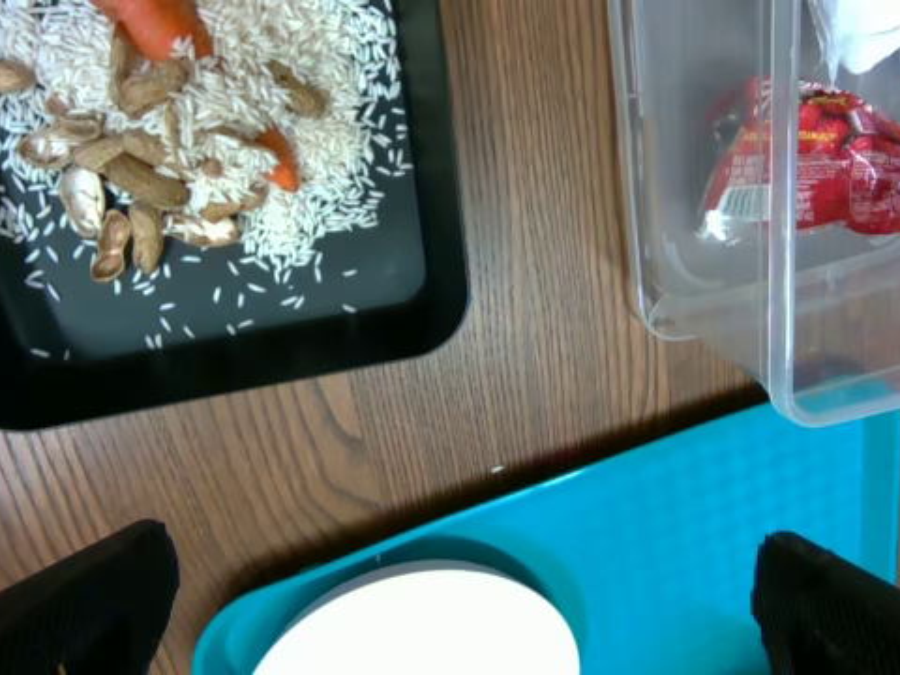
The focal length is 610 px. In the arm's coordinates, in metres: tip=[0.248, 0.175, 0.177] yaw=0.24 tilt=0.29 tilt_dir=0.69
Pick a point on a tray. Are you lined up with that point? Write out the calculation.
Tray: at (38, 362)
Where the gripper would land: (356, 281)
Offset right in the picture ~ -0.129 m
Offset up in the picture ~ -0.027 m
Picture right, in the arm's axes = (cos(yaw), sin(yaw)) = (cos(0.24), sin(0.24)) = (0.971, 0.238)
Picture up, in the arm's axes = (-sin(yaw), cos(yaw)) = (-0.238, 0.971)
Move = offset right * picture right + offset up * picture up = -0.129 * (0.971, 0.238) + (-0.027) * (-0.238, 0.971) = (-0.119, -0.057) m
New position = tip + move = (0.248, 0.175) + (-0.119, -0.057) = (0.129, 0.118) m
Length of the move = sqrt((-0.119)**2 + (-0.057)**2) = 0.132 m
Lined up (within 0.02 m)? 0.132 >= 0.02, so no
